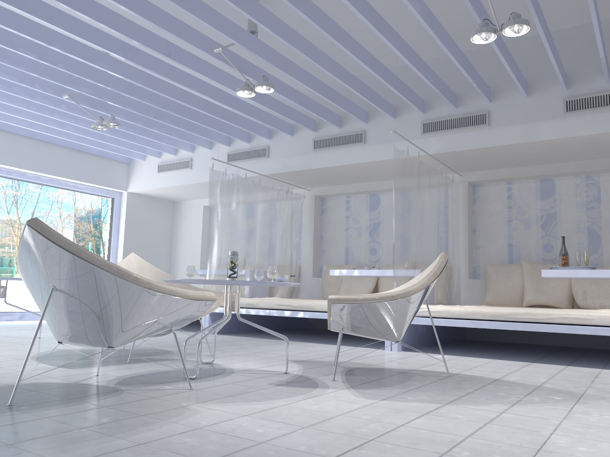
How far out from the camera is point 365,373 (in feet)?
10.5

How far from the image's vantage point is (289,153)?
6711mm

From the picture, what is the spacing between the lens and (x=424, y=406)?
2315 mm

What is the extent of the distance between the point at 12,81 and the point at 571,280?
602cm

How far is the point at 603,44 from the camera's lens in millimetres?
4195

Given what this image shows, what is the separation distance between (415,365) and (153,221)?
618 centimetres

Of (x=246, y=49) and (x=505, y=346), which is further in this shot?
(x=505, y=346)

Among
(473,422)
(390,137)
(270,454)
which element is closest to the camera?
(270,454)

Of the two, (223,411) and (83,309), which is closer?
(223,411)

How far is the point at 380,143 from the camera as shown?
19.7 ft

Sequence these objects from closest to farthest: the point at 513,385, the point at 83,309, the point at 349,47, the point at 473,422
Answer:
the point at 473,422, the point at 83,309, the point at 513,385, the point at 349,47

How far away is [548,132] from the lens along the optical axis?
5.03 meters

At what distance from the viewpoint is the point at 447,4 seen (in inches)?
186

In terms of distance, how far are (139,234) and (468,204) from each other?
16.9 ft

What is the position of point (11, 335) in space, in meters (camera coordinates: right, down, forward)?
(-2.74, 1.01, 4.94)

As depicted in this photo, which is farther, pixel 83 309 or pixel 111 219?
pixel 111 219

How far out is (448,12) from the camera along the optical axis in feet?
15.9

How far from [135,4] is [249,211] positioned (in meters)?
3.08

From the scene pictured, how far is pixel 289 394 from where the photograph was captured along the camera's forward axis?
2.50 metres

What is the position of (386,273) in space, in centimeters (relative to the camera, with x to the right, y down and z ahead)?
(86, 47, 554)

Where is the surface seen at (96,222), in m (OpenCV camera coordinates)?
(-3.92, -0.12, 9.94)

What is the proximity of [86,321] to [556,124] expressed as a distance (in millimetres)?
4515

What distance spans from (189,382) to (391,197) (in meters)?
5.08
